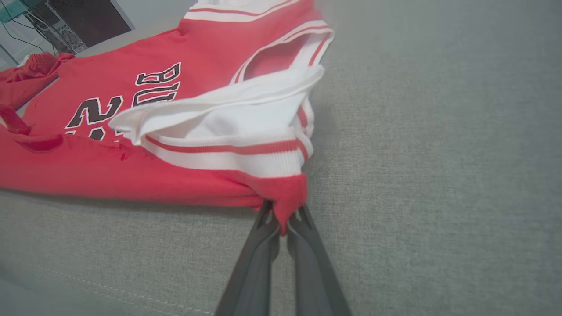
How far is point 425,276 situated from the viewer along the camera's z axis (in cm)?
9.4

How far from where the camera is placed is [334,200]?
0.389 ft

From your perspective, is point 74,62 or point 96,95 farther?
point 74,62

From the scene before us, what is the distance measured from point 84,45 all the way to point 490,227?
155.9 cm

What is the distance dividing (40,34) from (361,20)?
4.793ft

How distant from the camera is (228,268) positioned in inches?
4.82

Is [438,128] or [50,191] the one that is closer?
[438,128]

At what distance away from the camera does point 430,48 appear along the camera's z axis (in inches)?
6.14

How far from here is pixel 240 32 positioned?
0.700ft

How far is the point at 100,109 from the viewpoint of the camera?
0.22 metres

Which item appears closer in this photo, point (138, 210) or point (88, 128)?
point (138, 210)

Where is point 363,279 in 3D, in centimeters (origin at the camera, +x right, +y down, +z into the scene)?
(3.9, 5.7, 10.0)

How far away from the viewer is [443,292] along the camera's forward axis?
0.294ft

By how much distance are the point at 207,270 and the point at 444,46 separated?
0.22 meters

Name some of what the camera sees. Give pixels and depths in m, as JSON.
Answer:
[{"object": "white sleeve", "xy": [228, 118], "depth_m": 0.107}]

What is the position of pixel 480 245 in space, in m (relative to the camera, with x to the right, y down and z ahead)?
(0.088, 0.039, 0.092)

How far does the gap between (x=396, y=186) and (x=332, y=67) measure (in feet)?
0.34

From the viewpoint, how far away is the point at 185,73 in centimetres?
20.7
